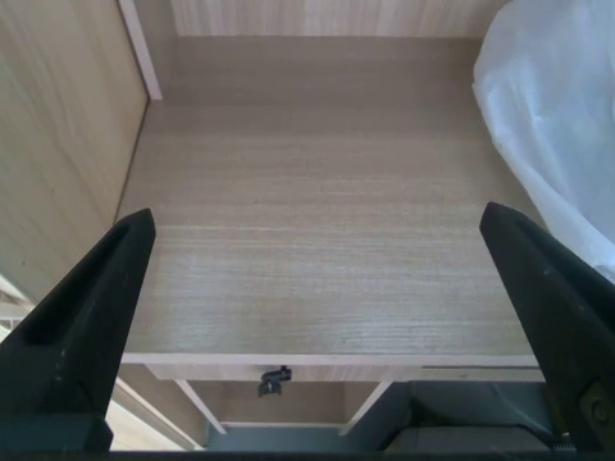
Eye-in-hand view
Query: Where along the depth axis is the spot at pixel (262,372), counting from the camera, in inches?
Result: Close to 15.3 in.
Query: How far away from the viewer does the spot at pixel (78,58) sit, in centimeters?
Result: Close to 32.5 cm.
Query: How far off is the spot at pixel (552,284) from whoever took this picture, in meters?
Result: Maybe 0.096 m.
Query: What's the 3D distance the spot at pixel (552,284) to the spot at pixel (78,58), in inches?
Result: roughly 14.5 in
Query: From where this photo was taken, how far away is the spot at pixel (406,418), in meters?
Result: About 0.951 m.
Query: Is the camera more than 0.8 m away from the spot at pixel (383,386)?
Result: no
